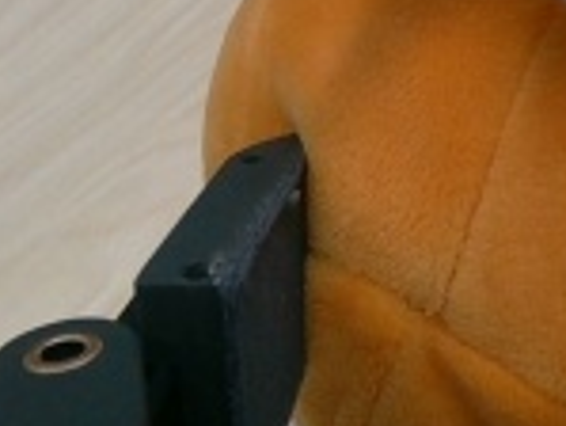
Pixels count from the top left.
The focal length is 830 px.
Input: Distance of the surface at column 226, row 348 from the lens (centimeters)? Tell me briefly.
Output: Approximately 7.3 cm.
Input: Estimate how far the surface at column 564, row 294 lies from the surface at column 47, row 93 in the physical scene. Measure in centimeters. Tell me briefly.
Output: roughly 24.5 cm
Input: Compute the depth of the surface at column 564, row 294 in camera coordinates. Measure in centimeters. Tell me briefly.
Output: I'd say 8.1 cm.
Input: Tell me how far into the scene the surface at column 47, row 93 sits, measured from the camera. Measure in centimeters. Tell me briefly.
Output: Depth: 29.7 cm.
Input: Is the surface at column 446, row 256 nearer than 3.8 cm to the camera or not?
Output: no
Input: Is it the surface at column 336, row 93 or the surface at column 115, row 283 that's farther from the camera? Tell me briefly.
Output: The surface at column 115, row 283, it's more distant.
